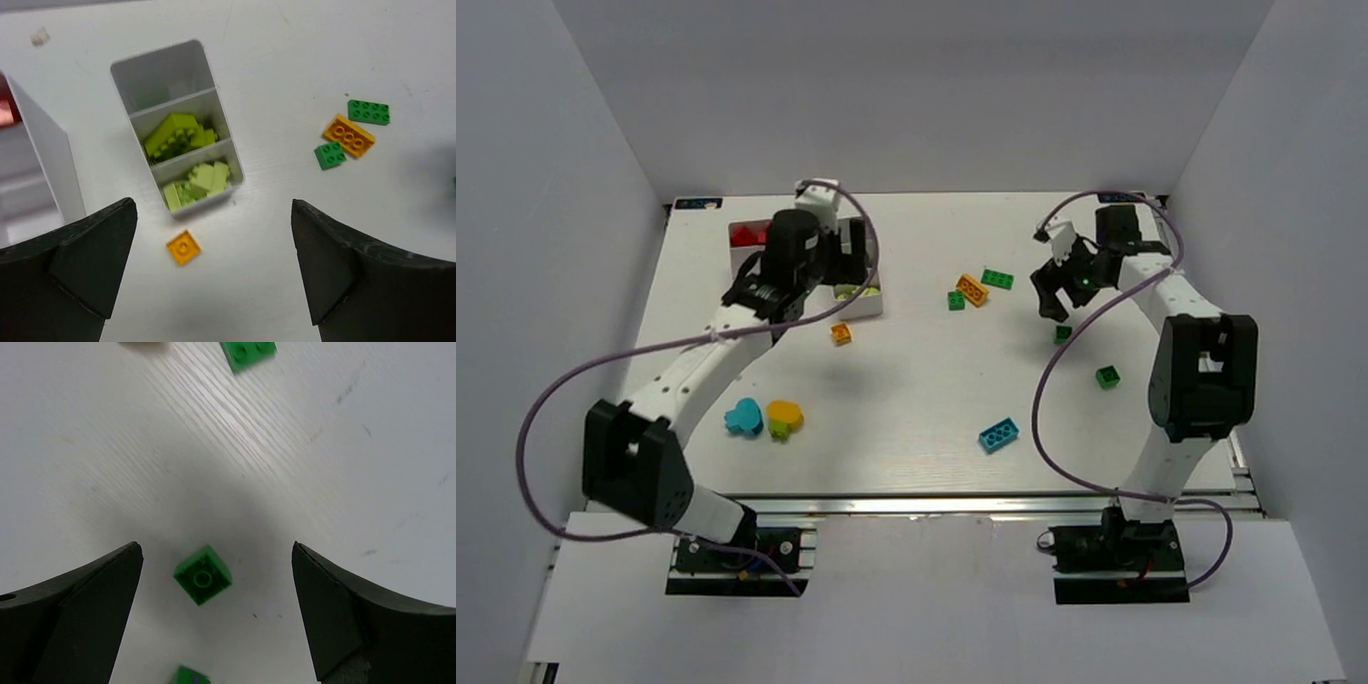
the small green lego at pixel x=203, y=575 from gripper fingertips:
0.066m
